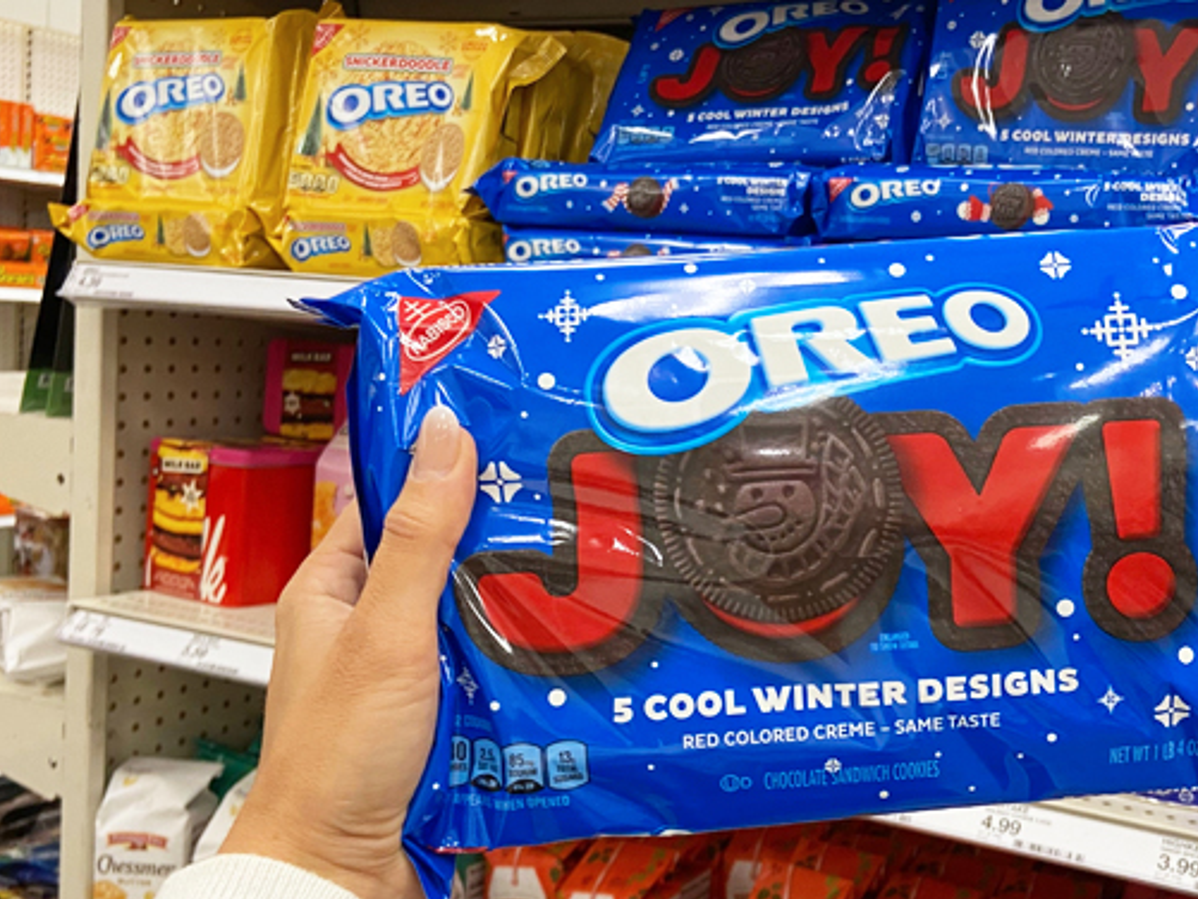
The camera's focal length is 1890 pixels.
The yellow oreo package at (400, 142) measures 0.18 meters across.
The true width of the red package on shelf at (228, 520) is 0.15 meters.
The yellow oreo package at (400, 142) and the red package on shelf at (228, 520) sit about 0.33 meters from each other.
